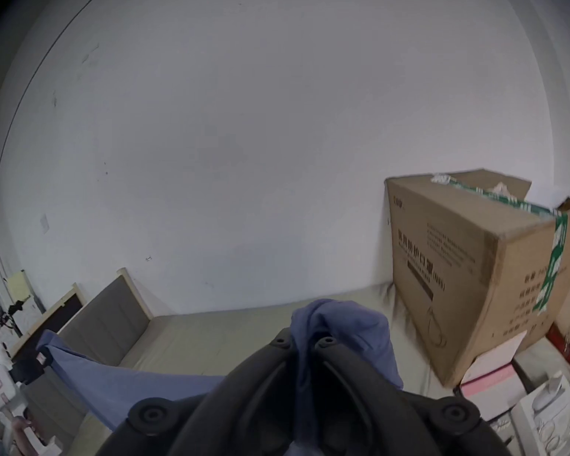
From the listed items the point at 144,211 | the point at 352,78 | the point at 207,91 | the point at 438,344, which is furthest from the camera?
the point at 144,211

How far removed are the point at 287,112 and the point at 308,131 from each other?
0.111 m

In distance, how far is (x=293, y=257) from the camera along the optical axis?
93.6 centimetres

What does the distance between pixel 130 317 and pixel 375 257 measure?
1.433m

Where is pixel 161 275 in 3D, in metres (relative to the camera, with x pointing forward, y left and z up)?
(1.059, 0.714, -0.259)

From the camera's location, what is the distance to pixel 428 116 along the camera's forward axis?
659 millimetres

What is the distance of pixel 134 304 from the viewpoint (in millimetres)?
1058

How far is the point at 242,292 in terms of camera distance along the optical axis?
3.371 feet

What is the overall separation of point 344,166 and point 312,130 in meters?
0.188

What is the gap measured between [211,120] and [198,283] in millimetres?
799

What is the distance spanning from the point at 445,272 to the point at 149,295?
1.501 metres

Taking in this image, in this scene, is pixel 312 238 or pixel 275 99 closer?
pixel 275 99

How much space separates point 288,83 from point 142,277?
4.246 feet

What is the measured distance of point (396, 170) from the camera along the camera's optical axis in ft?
2.502

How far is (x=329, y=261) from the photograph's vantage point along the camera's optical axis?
92.7 centimetres

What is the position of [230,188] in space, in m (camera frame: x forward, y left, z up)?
(0.862, 0.229, 0.166)

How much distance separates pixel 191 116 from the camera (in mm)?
773

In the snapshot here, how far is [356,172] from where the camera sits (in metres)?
0.788

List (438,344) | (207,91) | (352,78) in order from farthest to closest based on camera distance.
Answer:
(207,91)
(352,78)
(438,344)

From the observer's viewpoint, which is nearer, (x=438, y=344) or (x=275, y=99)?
(x=438, y=344)

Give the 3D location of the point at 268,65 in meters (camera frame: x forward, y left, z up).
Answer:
(0.678, 0.079, 0.647)

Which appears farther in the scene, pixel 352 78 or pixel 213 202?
pixel 213 202

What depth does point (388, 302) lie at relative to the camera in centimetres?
80.0
